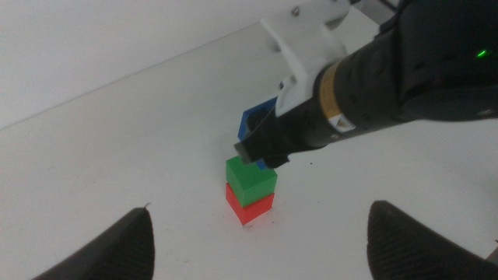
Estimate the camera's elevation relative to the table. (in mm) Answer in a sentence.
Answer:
The camera is 492 millimetres above the table.
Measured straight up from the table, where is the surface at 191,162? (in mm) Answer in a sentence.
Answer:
Measured up from the table, the surface at 191,162 is at 0 millimetres.
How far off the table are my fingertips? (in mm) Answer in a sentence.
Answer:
The tool tip's height over the table is 378 millimetres.
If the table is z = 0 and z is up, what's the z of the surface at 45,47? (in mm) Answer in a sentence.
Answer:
Relative to the table, the height of the surface at 45,47 is 120 millimetres.
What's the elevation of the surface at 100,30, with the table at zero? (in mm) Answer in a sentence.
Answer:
Relative to the table, the height of the surface at 100,30 is 115 millimetres.
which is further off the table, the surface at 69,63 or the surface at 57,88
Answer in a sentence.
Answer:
The one that's higher is the surface at 69,63.
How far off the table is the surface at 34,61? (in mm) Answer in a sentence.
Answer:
Measured up from the table, the surface at 34,61 is at 104 millimetres.
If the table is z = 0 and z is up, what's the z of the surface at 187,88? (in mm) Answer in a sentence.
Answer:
The surface at 187,88 is 0 millimetres above the table.
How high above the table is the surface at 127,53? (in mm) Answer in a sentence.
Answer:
Relative to the table, the height of the surface at 127,53 is 51 millimetres.
